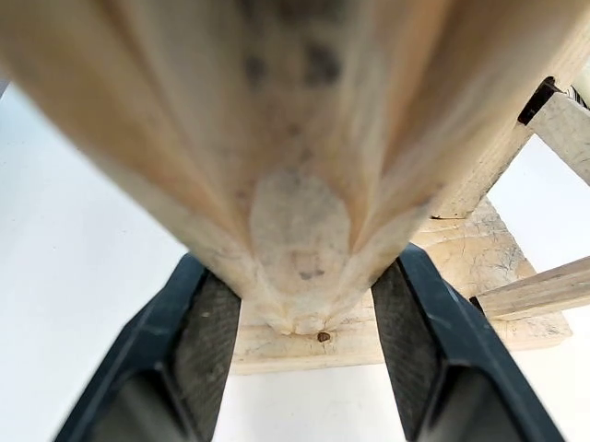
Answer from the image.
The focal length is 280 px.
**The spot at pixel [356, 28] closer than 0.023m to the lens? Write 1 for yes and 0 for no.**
0

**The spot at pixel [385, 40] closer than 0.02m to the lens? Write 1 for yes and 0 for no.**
0

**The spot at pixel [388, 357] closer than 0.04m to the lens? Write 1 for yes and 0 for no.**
0

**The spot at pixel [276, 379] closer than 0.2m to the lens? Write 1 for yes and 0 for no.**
1

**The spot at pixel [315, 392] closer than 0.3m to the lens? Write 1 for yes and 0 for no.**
1

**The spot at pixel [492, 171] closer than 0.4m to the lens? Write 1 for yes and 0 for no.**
1

